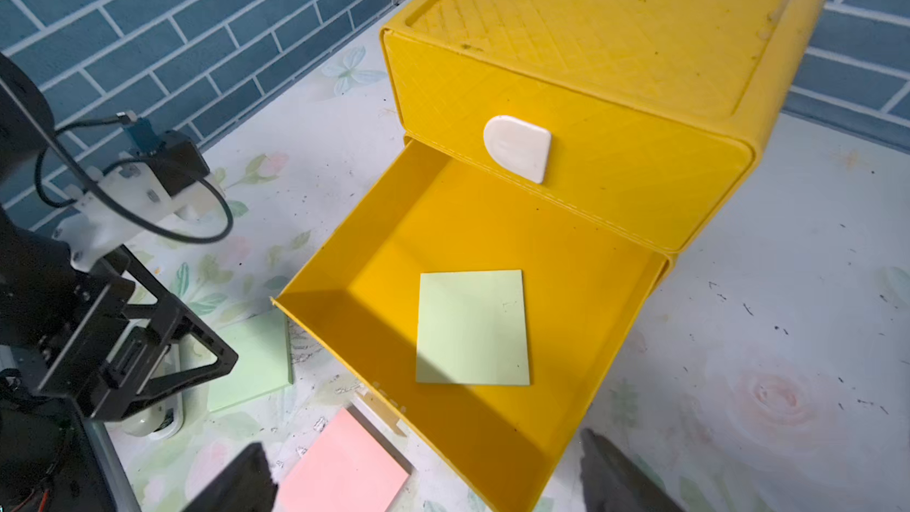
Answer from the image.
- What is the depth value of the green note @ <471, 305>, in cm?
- Around 27.1 cm.
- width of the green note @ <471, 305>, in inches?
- Around 3.0 in.
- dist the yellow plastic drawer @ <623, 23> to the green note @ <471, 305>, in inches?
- Around 7.1 in.
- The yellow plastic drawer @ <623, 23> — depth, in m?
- Around 0.182 m.
